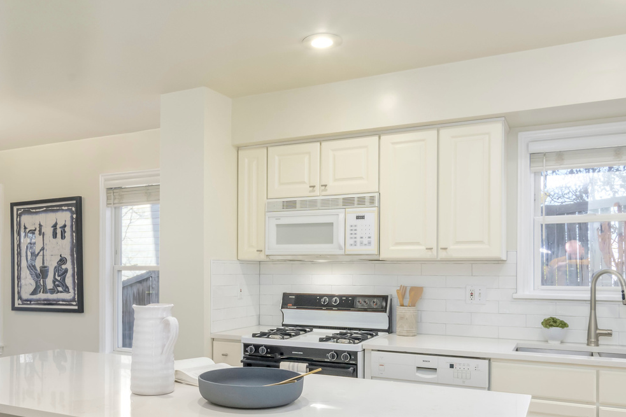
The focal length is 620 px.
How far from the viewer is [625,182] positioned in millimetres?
3653

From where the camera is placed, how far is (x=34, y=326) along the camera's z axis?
18.1 feet

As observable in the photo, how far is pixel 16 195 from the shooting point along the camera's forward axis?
5.79m

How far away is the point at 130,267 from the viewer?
523cm

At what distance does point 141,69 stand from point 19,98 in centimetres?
115

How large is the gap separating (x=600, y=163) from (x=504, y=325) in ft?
3.48

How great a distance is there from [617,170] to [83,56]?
3.04 metres

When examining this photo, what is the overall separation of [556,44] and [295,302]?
7.19 ft

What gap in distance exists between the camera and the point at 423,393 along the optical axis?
2.02 metres

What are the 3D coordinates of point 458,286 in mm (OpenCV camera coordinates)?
(889, 500, 3908)

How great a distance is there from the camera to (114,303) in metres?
5.30

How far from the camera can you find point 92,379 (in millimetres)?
2116

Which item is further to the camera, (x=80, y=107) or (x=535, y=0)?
(x=80, y=107)

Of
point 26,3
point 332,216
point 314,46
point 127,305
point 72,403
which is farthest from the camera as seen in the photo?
point 127,305

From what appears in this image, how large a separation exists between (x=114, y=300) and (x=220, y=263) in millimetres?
1839

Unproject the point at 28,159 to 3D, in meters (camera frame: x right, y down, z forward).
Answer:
(-2.75, -0.47, 5.74)

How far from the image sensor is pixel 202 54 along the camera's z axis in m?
3.36

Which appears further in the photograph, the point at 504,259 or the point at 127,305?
the point at 127,305

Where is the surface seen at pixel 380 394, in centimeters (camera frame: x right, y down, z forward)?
(21, 60, 197)

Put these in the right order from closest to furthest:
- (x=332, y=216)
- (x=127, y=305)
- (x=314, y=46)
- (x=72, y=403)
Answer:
(x=72, y=403)
(x=314, y=46)
(x=332, y=216)
(x=127, y=305)

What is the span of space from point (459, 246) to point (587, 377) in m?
0.97

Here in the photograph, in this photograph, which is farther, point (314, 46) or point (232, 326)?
point (232, 326)

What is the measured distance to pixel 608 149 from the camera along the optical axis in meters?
3.68
